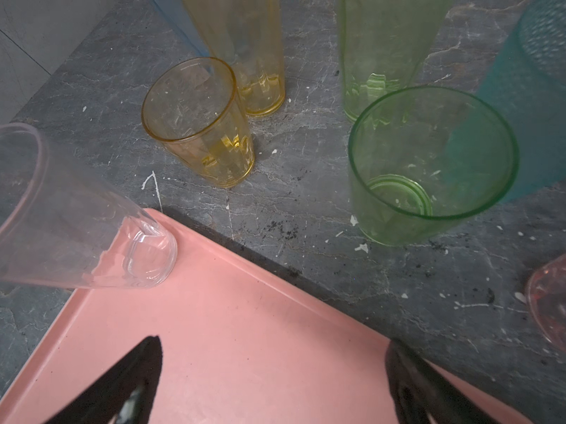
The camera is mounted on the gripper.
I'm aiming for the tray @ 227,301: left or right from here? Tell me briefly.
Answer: From what I can see, left.
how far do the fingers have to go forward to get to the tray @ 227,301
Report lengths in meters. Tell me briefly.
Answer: Something like 0.096 metres.
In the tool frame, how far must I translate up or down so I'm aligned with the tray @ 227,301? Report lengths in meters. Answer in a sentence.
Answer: Move the gripper 0.076 metres down.
